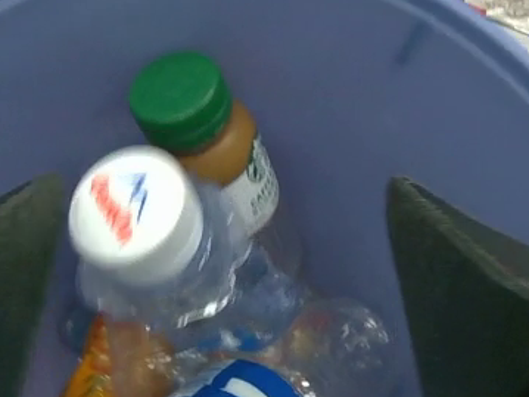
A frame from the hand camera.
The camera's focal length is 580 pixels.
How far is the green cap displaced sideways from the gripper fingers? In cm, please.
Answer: 2.0 cm to the left, approximately.
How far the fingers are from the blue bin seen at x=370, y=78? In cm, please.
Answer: 11.2 cm from the fingertips.
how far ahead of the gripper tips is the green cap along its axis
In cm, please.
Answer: Approximately 6.8 cm.
